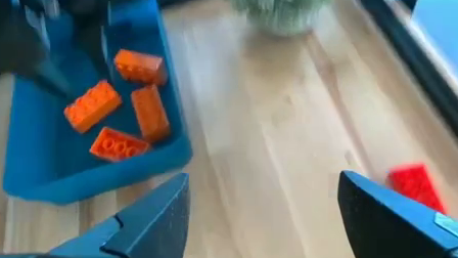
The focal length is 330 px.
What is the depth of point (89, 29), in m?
0.273
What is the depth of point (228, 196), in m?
0.354
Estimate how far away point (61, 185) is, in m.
0.326
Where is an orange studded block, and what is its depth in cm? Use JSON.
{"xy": [99, 101], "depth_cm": 41.3}
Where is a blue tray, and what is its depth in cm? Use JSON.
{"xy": [62, 159], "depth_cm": 40.8}
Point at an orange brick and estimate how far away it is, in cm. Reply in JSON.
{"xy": [146, 101], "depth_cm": 40.0}
